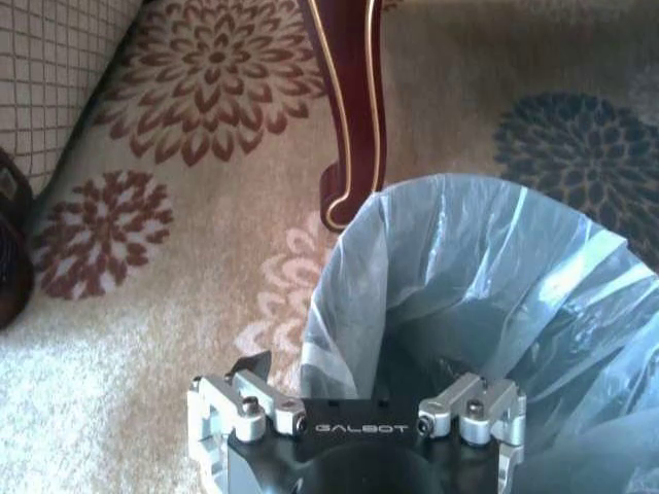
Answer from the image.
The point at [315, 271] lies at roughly 22.3 in from the camera.
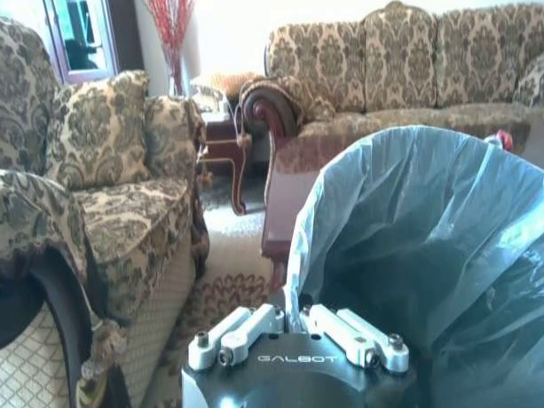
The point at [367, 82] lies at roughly 90.3 in from the camera.
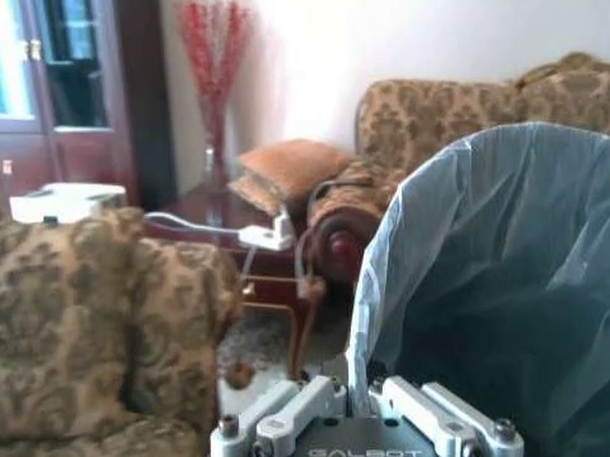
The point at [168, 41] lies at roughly 98.2 in from the camera.
